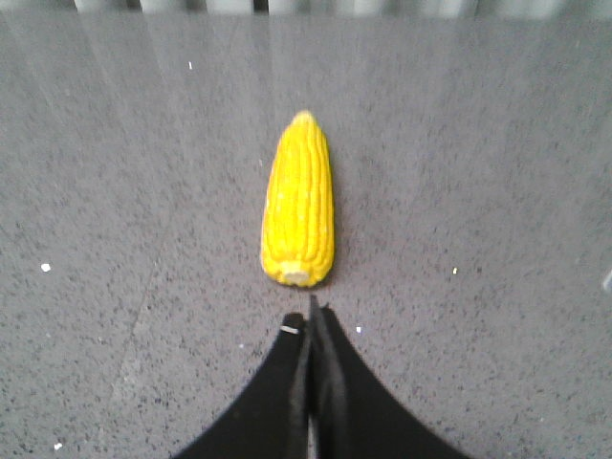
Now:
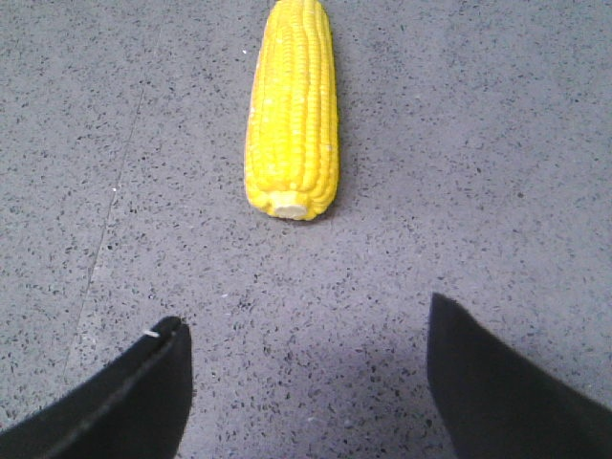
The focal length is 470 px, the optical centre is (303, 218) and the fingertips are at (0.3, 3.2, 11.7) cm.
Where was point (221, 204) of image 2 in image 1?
[240, 274]
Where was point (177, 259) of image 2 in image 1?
[203, 317]
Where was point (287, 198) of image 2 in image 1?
[294, 266]
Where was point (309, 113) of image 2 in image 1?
[311, 204]
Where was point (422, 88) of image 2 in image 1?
[399, 190]
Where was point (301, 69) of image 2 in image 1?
[306, 174]
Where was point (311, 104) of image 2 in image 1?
[313, 199]
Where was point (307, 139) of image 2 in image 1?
[309, 222]
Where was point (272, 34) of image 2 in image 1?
[283, 150]
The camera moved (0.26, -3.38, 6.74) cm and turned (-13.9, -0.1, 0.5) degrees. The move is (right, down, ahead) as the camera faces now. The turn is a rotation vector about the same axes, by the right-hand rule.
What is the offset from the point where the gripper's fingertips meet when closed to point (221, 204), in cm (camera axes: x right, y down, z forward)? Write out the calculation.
Match in image 1: (240, 274)
Lens distortion: small
Corrected for the turn = (240, 274) rotated by (13.9, 0.1, -0.5) degrees = (241, 160)
Shift in y = 160 − 204 = -44 px
Pixels from centre = 160 − 218 = -58 px
Depth = (focal length × move down − pixels from centre × move ahead) / shift = (470 × (-3.38) − (-58) × 6.74) / (-44) = (-1588.6 − (-390.92)) / (-44) = -1197.68 / (-44) = 27.2 cm
Right of the camera = (x − centre x) × depth / focal length = (221 − 303) × 27.2 / 470 = -4.7 cm
Down from the camera = (y − centre y) × depth / focal length = (204 − 218) × 27.2 / 470 = -0.8 cm
Offset = (right, down, depth) − fingertips = (-4.7, -0.8, 27.2) − (0.3, 3.2, 11.7) = (-5.0, -4.0, 15.5) cm
Between the fingers? no
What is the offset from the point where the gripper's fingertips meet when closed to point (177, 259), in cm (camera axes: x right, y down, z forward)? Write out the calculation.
Match in image 1: (203, 317)
Lens distortion: small
Corrected for the turn = (203, 317) rotated by (13.9, 0.1, -0.5) degrees = (206, 202)
Shift in y = 202 − 259 = -57 px
Pixels from centre = 202 − 218 = -16 px
Depth = (focal length × move down − pixels from centre × move ahead) / shift = (470 × (-3.38) − (-16) × 6.74) / (-57) = (-1588.6 − (-107.84)) / (-57) = -1480.76 / (-57) = 26.0 cm
Right of the camera = (x − centre x) × depth / focal length = (177 − 303) × 26.0 / 470 = -7.0 cm
Down from the camera = (y − centre y) × depth / focal length = (259 − 218) × 26.0 / 470 = 2.3 cm
Offset = (right, down, depth) − fingertips = (-7.0, 2.3, 26.0) − (0.3, 3.2, 11.7) = (-7.3, -0.9, 14.3) cm
Between the fingers? no
